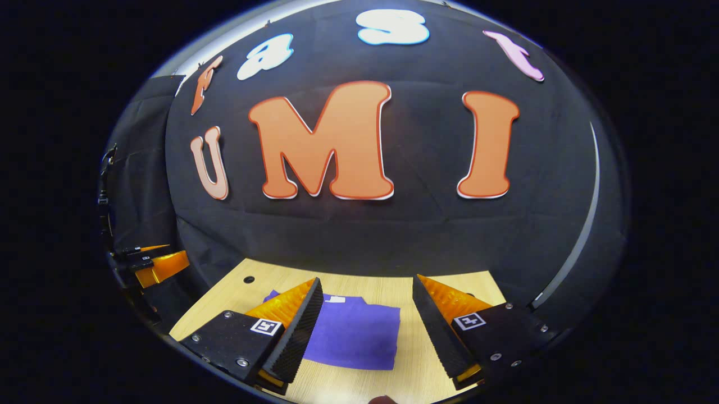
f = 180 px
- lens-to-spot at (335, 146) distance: 36 centimetres.
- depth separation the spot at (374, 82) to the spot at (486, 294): 17 centimetres.
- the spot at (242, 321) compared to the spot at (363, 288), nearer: The spot at (242, 321).
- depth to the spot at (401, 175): 39 centimetres.
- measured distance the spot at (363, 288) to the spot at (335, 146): 53 centimetres.
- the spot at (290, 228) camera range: 53 centimetres.
